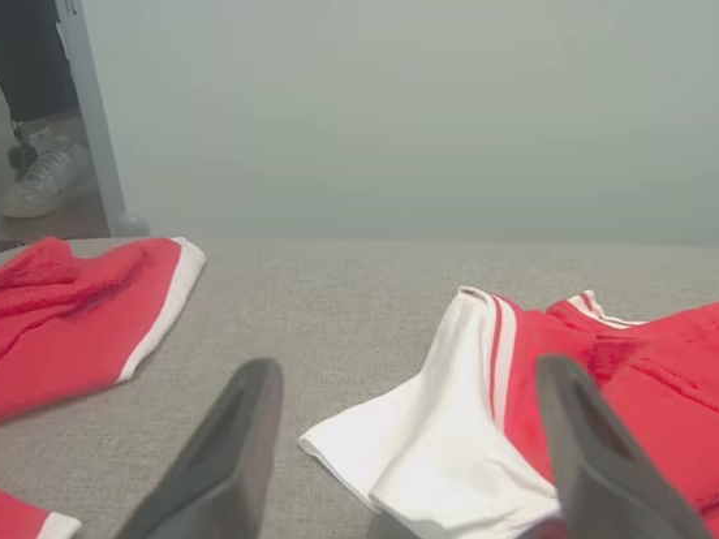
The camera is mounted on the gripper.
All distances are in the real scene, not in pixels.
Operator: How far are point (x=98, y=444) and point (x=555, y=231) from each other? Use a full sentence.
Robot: The vector from point (x=98, y=444) to point (x=555, y=231) has a length of 24.5 in.
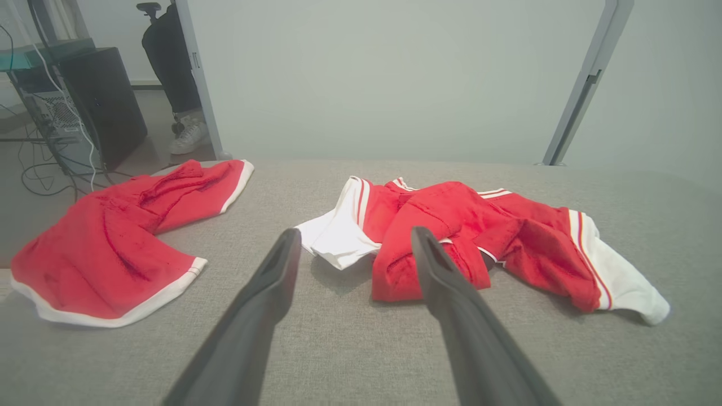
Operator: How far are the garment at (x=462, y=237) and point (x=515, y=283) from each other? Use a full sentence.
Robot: The vector from the garment at (x=462, y=237) to point (x=515, y=283) has a length of 2.8 in.
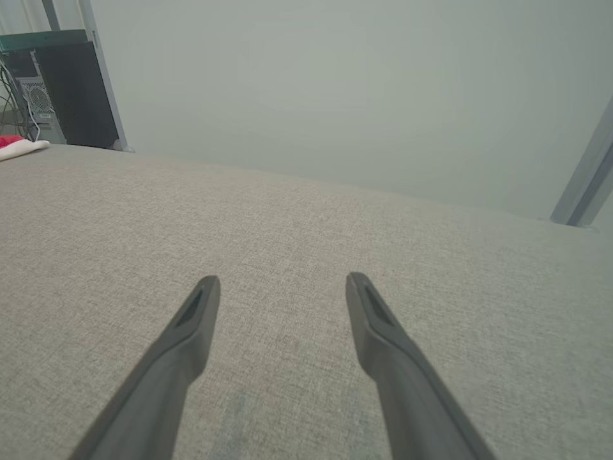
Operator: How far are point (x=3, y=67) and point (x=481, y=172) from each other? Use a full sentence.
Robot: The vector from point (x=3, y=67) to point (x=481, y=172) has a length of 62.2 in.
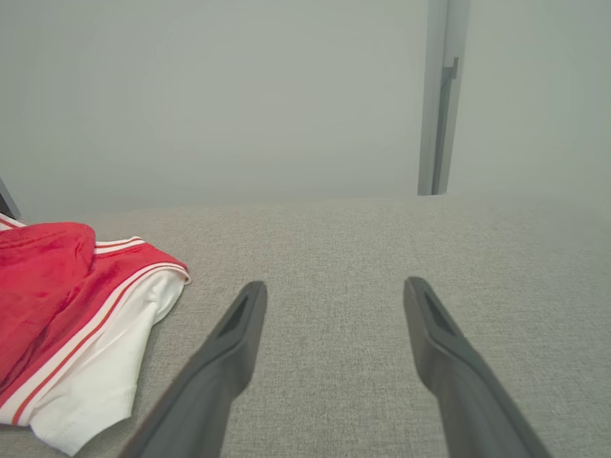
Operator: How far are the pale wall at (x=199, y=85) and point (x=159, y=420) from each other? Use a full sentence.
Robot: The vector from the pale wall at (x=199, y=85) to point (x=159, y=420) has a length of 28.8 in.
